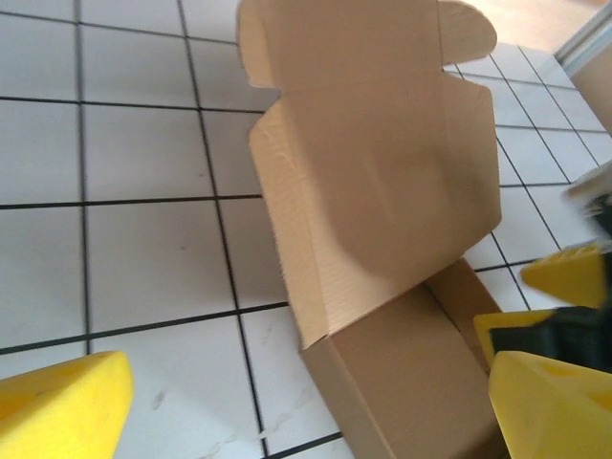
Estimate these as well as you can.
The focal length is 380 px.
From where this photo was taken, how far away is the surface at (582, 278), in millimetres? Around 267 millimetres
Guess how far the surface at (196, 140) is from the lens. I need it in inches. Around 13.5 inches
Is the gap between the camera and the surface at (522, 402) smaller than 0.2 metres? Yep
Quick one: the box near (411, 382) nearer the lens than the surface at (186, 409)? Nope
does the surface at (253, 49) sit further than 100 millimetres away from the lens Yep
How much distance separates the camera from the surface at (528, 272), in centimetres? Around 29.8 centimetres
